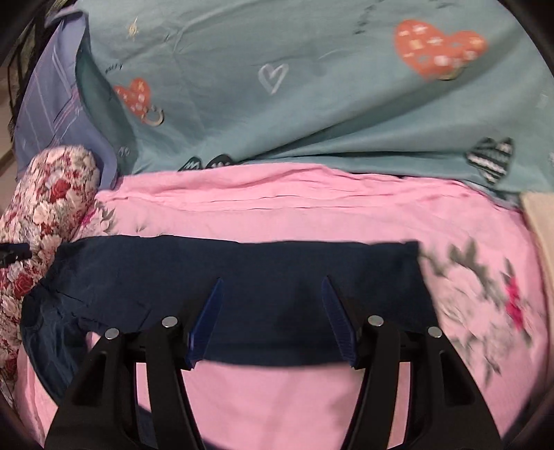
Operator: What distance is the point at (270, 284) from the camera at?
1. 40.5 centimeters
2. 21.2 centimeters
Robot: 2. 21.2 centimeters
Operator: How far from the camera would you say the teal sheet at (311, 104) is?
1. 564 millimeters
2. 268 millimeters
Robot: 2. 268 millimeters
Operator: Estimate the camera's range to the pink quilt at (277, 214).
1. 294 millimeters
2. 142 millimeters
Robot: 1. 294 millimeters
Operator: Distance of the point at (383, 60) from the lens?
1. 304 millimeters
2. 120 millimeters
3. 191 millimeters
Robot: 3. 191 millimeters
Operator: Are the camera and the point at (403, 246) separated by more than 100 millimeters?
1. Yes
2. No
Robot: 1. Yes
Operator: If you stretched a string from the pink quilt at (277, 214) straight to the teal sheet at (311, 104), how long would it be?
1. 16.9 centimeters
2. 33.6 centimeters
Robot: 1. 16.9 centimeters
